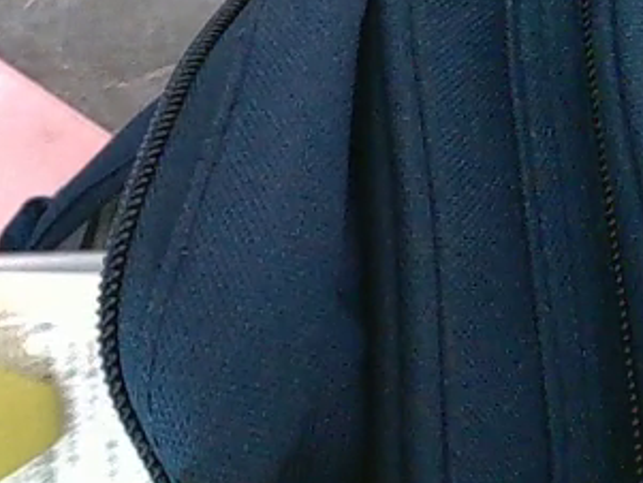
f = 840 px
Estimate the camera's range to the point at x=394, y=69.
12.9 centimeters
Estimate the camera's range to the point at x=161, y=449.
8.8 centimeters
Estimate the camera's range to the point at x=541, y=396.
12.6 centimeters
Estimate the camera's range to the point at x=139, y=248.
9.8 centimeters
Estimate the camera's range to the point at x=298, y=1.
12.2 centimeters
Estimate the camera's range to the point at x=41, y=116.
40.8 centimeters
